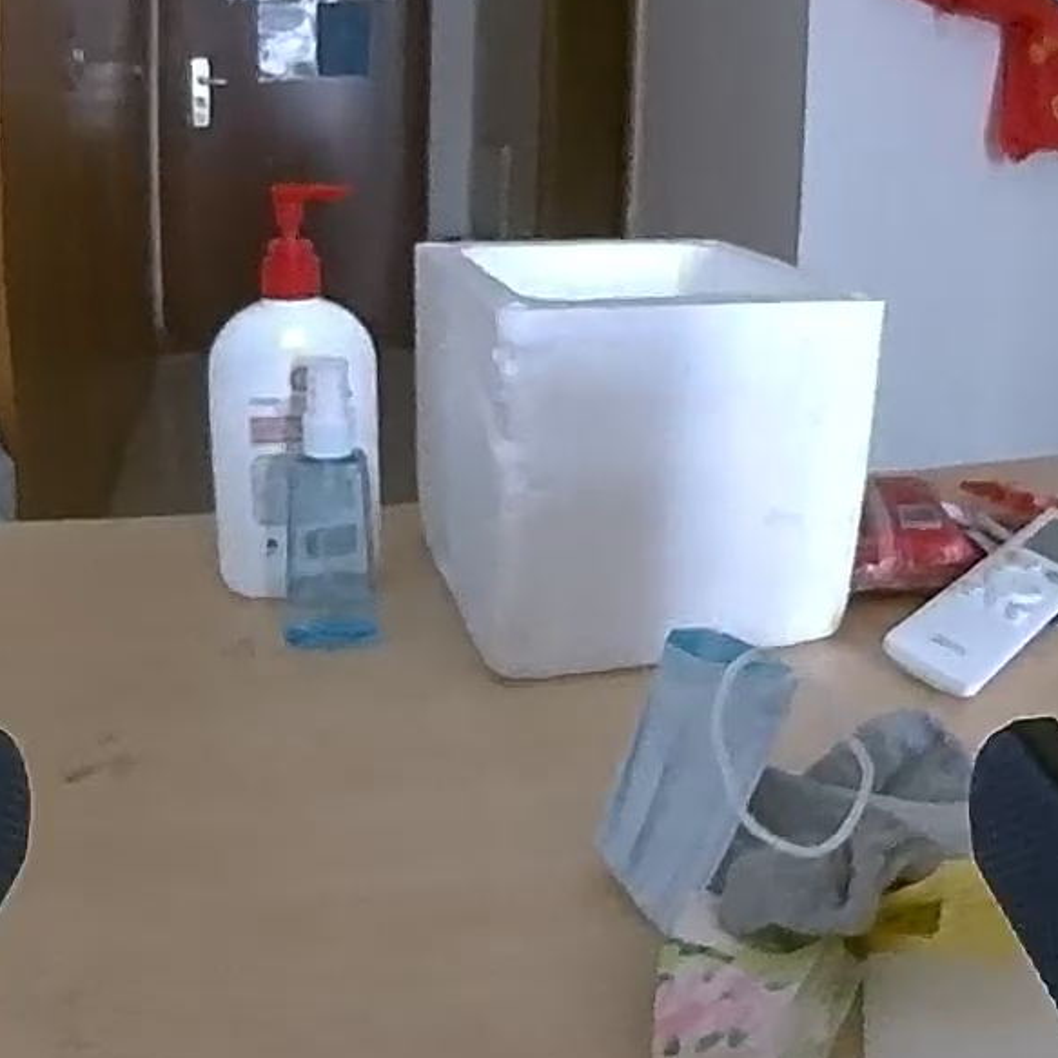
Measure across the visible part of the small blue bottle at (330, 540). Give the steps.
True size: about 12.9 cm
Edges: (330, 358), (330, 648)
Apparent size = 648 - 358 = 290 px
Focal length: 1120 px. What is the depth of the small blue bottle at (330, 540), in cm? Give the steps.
Distance from the camera = focal length * true size / apparent size = 1120 * 12.9 / 290 = 49.8 cm
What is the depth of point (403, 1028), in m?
0.27
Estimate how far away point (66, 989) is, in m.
0.27
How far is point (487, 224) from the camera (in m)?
3.96
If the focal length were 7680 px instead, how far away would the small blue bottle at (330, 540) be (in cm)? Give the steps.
Distance from the camera = focal length * true size / apparent size = 7680 * 12.9 / 290 = 341.6 cm
